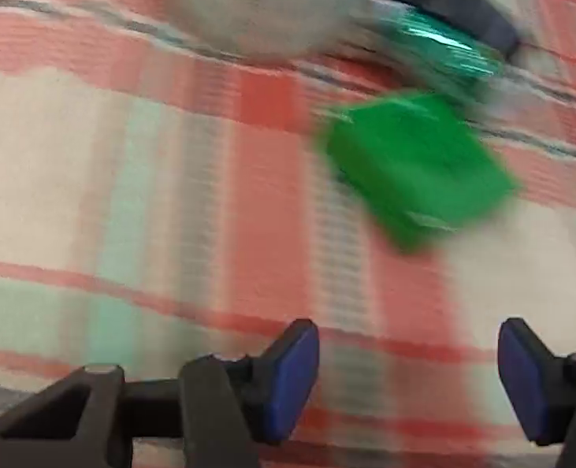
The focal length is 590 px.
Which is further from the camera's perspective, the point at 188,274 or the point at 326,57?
the point at 326,57

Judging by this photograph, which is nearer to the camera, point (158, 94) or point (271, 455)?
point (271, 455)

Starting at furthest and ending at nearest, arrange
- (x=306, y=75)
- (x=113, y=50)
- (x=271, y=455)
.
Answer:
(x=306, y=75)
(x=113, y=50)
(x=271, y=455)

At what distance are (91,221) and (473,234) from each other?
0.143 meters

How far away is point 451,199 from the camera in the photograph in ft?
0.669

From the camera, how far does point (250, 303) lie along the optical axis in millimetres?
179

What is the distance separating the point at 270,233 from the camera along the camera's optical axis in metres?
0.196

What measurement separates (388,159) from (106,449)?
0.151m

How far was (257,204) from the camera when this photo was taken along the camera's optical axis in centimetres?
20.2

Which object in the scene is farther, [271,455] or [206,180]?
[206,180]

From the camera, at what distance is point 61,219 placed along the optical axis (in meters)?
0.175

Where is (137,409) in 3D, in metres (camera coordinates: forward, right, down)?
(0.096, -0.027, 0.030)

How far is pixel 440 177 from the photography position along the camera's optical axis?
0.683ft

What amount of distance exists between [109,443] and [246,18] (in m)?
0.186

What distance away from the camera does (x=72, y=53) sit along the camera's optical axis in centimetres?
21.5

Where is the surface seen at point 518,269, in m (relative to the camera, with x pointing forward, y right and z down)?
(0.219, 0.090, 0.015)

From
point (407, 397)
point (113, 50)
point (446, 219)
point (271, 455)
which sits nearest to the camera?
point (271, 455)

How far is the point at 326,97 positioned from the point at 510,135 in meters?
0.097

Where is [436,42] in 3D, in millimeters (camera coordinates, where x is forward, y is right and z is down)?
(233, 61, -81)

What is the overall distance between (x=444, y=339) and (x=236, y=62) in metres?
0.140

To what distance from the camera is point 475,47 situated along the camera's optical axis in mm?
230

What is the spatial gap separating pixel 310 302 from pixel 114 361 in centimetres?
6.5

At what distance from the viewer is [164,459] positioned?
14.0 centimetres
